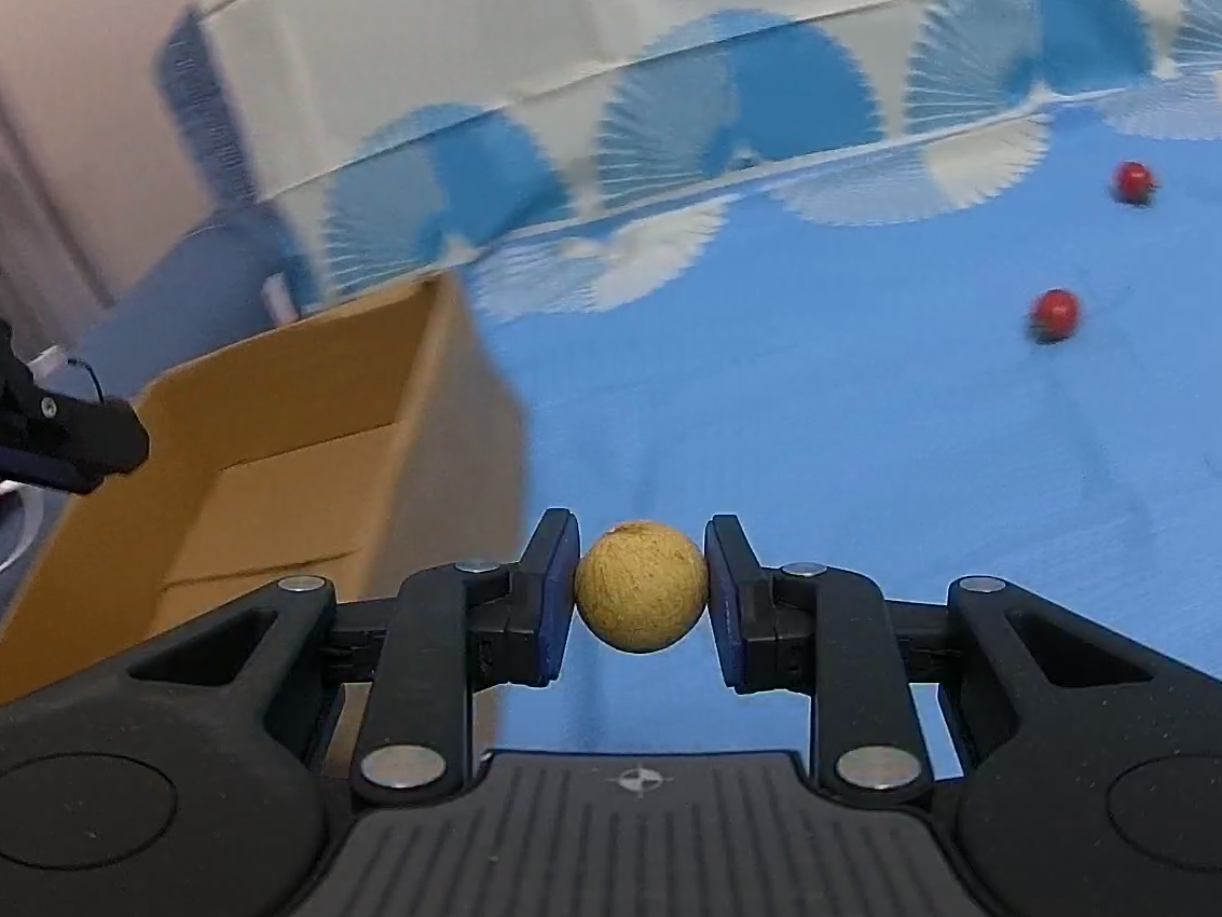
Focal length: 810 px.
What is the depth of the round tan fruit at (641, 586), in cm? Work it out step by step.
Actual size ≈ 2.0 cm
Endpoints: (595, 541), (687, 632)
Apparent size = √((687 - 595)² + (632 - 541)²) = 129 px
Distance = focal length · actual size / apparent size = 810 · 2.0 / 129 = 12.6 cm
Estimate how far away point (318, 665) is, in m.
0.082
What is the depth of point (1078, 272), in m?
0.480
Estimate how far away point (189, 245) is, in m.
0.768
